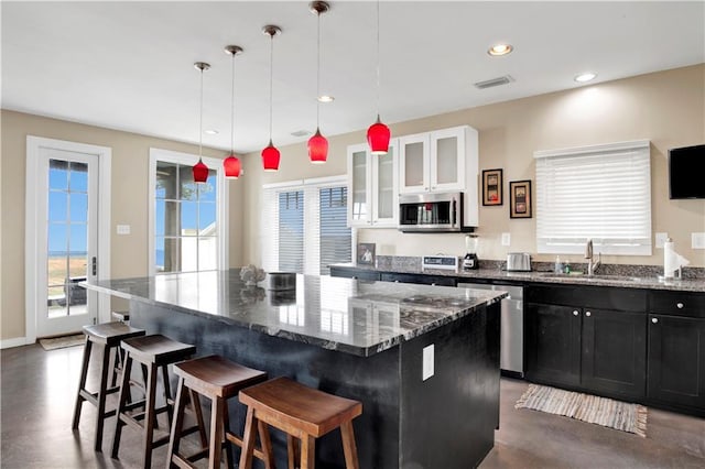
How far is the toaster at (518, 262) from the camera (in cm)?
387.9
